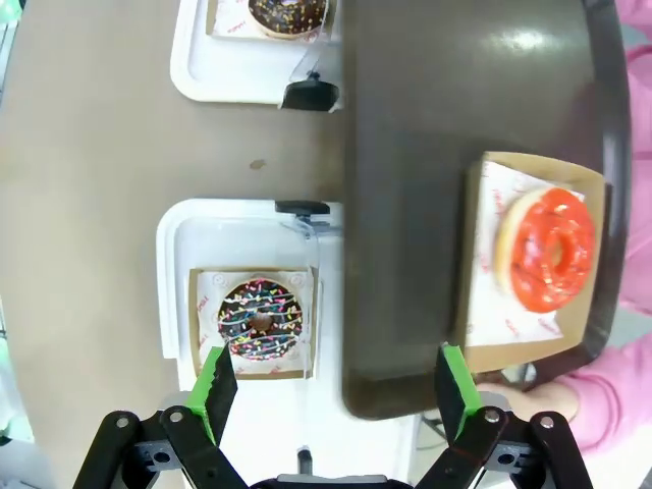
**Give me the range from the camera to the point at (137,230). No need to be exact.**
approximately 38 cm

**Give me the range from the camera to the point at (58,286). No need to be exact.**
approximately 37 cm

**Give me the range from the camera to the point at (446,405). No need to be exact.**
approximately 11 cm

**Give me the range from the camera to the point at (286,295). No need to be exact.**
approximately 39 cm

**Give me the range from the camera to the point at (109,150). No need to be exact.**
approximately 36 cm

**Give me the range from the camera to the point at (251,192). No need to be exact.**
approximately 40 cm

